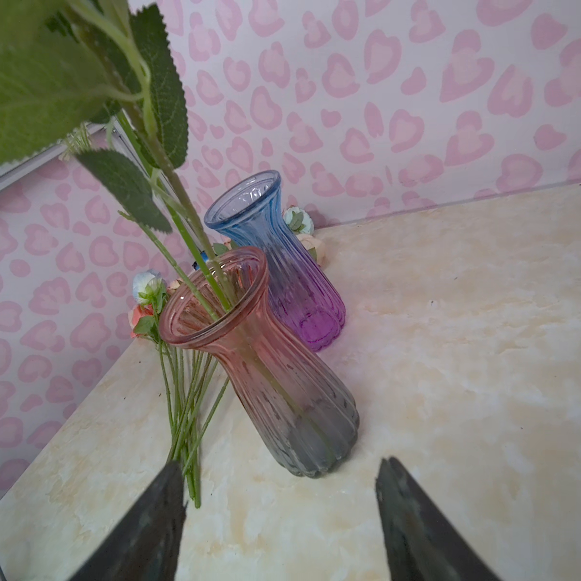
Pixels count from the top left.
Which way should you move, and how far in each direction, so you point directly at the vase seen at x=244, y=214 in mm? left: 38 mm, up: 4 mm
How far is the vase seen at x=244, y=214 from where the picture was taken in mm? approx. 338 mm
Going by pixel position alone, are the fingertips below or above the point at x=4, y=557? above
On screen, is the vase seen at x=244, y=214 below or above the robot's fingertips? above
